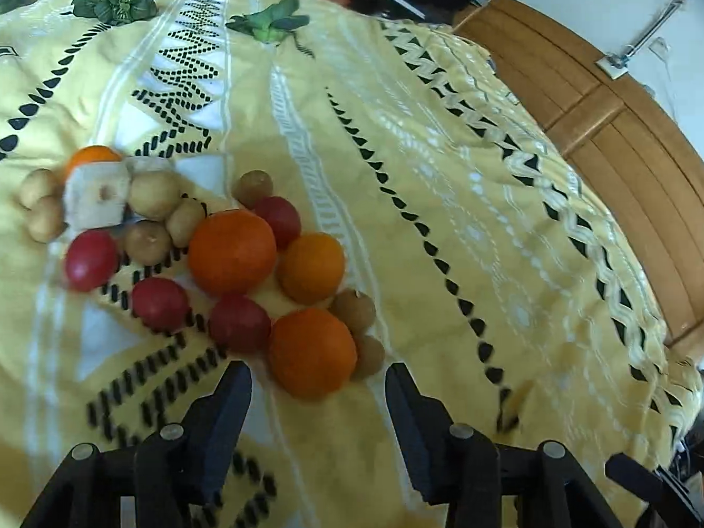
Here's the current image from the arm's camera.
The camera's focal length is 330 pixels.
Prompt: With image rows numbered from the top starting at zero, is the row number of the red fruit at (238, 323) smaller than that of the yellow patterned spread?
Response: no

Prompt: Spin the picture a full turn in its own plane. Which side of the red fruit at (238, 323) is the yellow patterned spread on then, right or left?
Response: right

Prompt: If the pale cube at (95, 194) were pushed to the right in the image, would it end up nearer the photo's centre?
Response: yes

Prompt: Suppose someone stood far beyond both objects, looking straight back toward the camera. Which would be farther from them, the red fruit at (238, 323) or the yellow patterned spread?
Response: the red fruit

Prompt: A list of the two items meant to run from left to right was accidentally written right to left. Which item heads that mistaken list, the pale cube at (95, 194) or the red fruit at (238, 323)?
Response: the red fruit

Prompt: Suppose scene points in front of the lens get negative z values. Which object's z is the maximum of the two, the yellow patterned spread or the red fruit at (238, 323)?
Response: the red fruit

